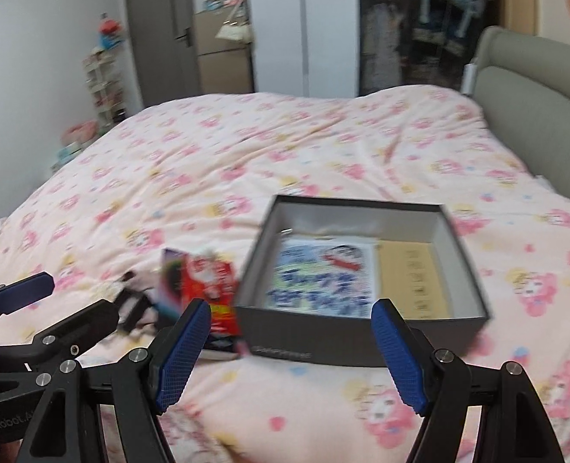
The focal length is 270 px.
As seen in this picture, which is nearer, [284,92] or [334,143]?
[334,143]

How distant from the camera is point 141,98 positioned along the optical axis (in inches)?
94.69

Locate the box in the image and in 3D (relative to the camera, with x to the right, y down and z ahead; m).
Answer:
[359,276], at (0.109, 0.067, 0.378)

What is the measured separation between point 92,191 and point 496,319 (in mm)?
1036

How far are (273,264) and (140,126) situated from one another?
1075mm

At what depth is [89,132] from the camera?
1623 millimetres

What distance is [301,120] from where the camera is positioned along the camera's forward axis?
3.064 feet

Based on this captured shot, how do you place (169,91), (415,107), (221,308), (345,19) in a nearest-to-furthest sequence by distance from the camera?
(221,308), (415,107), (345,19), (169,91)

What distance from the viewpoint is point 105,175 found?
29.82 inches

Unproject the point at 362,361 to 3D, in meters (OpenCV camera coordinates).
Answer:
(0.095, 0.160, 0.292)

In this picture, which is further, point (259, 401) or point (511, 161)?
point (511, 161)

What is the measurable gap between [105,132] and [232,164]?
6.718ft

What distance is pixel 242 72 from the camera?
181.8 centimetres

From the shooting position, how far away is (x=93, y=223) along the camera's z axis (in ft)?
1.79

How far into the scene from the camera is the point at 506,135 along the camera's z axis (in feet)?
2.27

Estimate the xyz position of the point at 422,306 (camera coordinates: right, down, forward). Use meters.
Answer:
(0.203, 0.111, 0.346)

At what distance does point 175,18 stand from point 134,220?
2.47m

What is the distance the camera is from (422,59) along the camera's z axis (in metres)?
1.46
